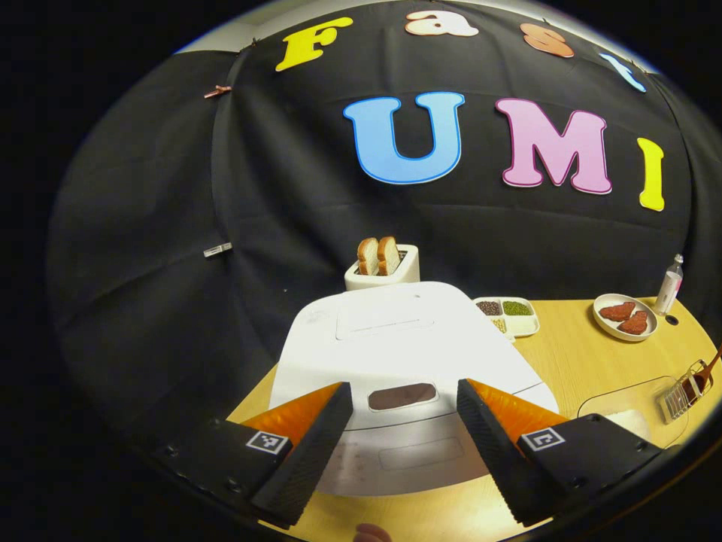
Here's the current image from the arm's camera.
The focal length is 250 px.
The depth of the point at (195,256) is 651 millimetres.
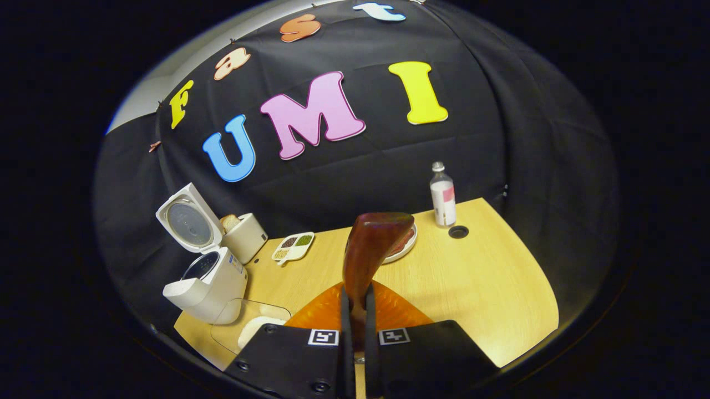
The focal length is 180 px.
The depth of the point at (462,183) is 618 millimetres.
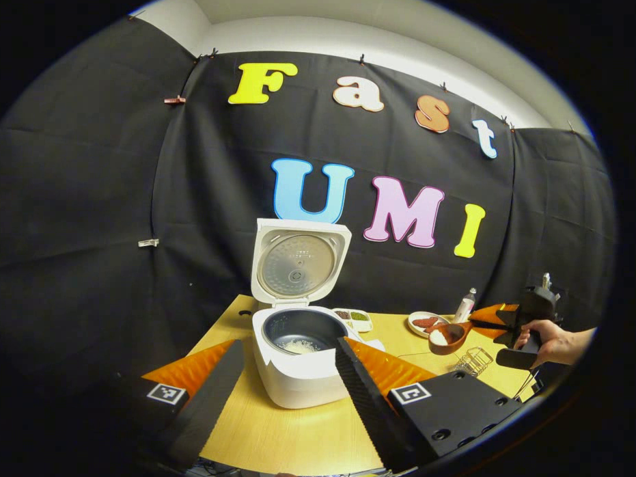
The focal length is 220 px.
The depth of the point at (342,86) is 762 millimetres.
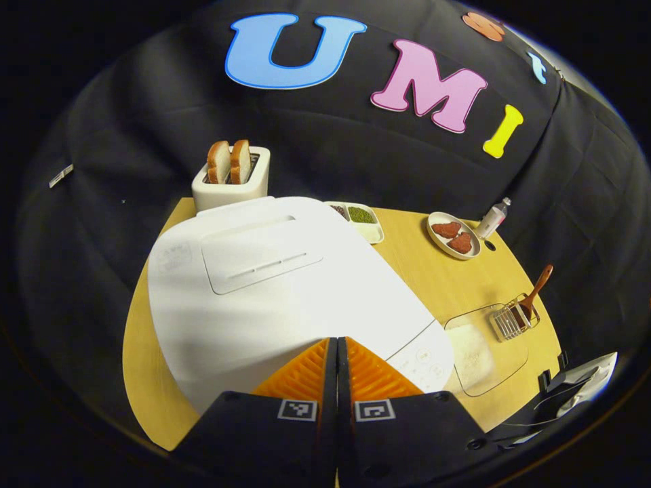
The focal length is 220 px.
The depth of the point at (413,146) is 552 millimetres.
